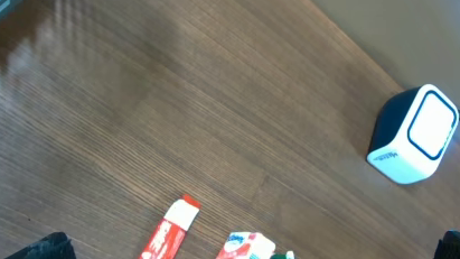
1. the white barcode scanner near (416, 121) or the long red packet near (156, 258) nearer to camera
long red packet
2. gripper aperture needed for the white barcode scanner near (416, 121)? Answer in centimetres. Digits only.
10.1
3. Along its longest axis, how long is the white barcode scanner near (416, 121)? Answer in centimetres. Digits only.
14.4
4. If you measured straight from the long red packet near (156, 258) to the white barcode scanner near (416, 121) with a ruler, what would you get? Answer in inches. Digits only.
14.6
